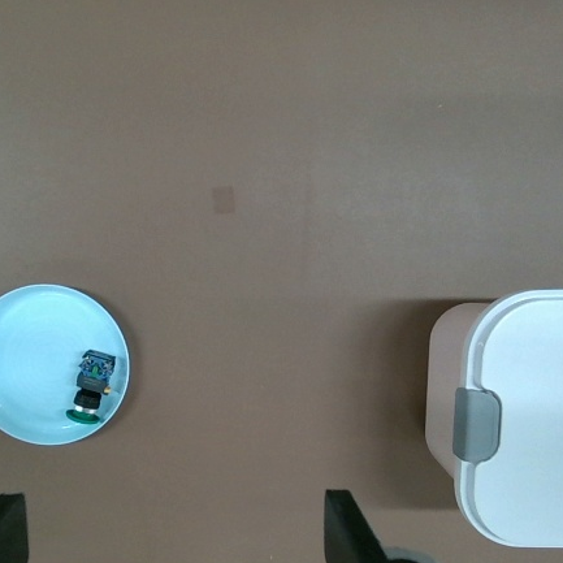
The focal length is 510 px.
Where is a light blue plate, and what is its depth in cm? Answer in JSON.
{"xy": [18, 363], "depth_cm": 57.7}
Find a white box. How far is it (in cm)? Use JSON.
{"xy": [558, 421], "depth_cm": 43.0}
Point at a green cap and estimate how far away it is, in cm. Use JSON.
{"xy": [92, 382], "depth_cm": 55.5}
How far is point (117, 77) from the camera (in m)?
0.551
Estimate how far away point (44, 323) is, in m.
0.573
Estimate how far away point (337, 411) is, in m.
0.590
